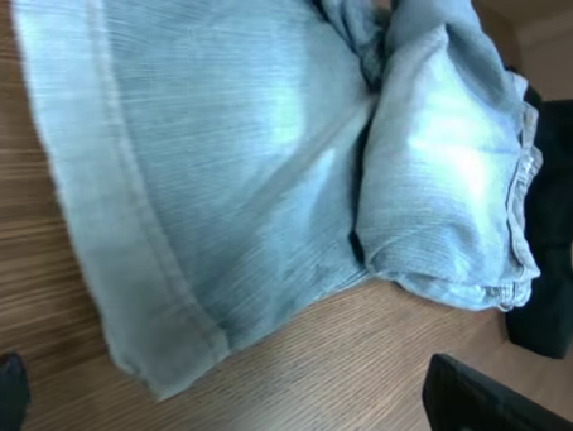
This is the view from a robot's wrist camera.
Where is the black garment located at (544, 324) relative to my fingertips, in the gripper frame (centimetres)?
31.5 centimetres right, 19.1 centimetres down and 25.2 centimetres forward
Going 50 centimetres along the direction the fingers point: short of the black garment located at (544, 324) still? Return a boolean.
false
